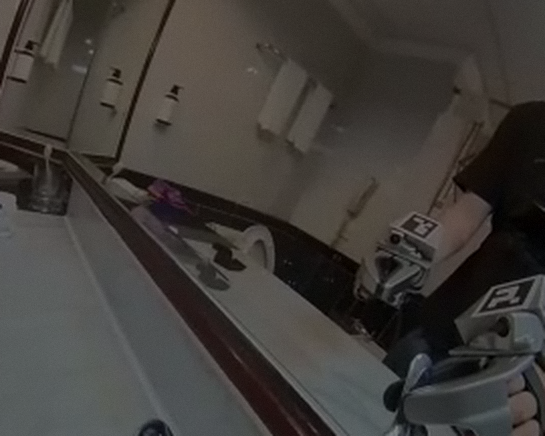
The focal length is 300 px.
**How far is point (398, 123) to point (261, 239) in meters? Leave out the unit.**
0.97

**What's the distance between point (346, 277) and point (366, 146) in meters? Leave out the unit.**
0.73

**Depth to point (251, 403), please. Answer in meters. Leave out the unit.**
0.18

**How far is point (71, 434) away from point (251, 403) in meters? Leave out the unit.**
0.16

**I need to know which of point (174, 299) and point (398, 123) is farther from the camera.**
point (398, 123)

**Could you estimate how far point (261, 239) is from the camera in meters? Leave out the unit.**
1.57

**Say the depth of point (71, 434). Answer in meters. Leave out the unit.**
0.17

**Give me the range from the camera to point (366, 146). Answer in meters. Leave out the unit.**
1.78

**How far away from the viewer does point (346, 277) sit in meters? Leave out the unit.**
1.70

